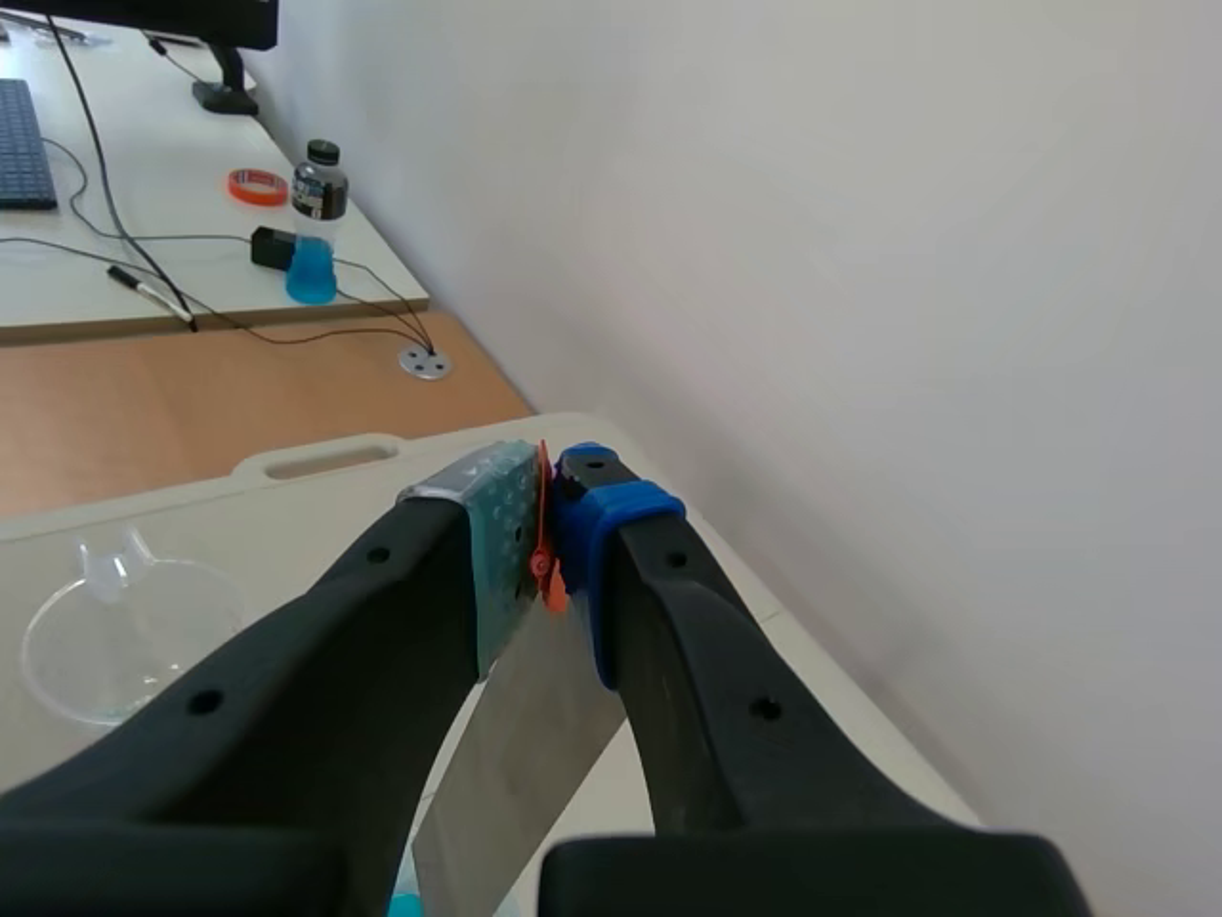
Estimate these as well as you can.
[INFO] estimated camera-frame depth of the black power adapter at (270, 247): 106.1cm.
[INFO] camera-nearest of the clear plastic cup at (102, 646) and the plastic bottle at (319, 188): The clear plastic cup.
